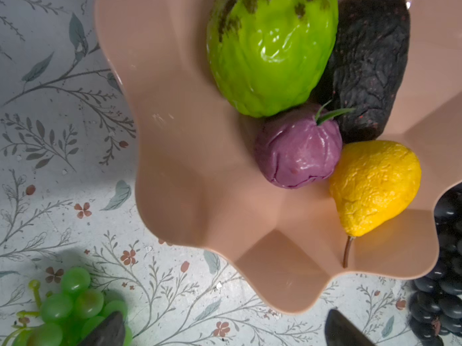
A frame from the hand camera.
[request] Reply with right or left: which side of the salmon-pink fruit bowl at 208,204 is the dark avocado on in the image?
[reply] right
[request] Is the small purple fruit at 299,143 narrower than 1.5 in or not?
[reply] No
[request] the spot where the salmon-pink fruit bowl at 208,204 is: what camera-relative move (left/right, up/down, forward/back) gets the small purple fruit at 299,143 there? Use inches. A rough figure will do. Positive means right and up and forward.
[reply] -2, -1, +1
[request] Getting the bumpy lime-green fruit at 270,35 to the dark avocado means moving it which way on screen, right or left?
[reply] right
